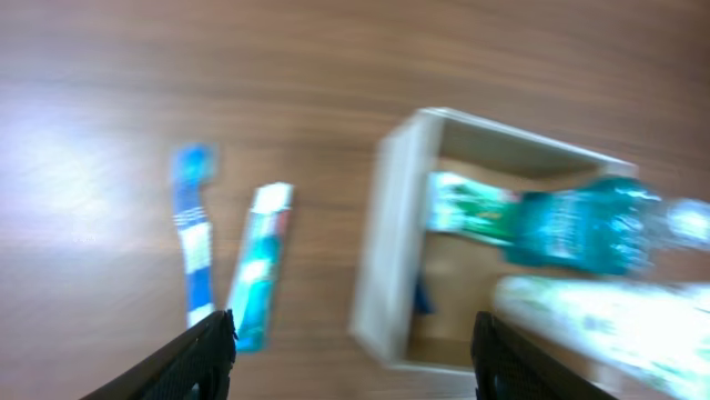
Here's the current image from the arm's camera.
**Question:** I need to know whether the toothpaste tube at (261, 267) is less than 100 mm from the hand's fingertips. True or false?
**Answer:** False

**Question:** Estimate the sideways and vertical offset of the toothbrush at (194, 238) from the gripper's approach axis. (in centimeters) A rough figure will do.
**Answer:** 14 cm to the left, 10 cm down

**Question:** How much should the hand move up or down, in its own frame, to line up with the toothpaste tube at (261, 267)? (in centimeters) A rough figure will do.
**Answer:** 12 cm down

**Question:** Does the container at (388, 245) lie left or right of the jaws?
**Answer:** Right

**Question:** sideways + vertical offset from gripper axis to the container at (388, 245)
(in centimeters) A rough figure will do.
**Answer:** 3 cm to the right, 8 cm down

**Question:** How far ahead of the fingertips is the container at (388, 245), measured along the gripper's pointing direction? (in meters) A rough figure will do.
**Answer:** About 0.16 m

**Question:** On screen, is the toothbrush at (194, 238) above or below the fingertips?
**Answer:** Above

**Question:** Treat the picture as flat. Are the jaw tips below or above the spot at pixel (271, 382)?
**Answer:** Above

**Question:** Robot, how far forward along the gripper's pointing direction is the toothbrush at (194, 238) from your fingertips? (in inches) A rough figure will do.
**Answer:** About 8 in

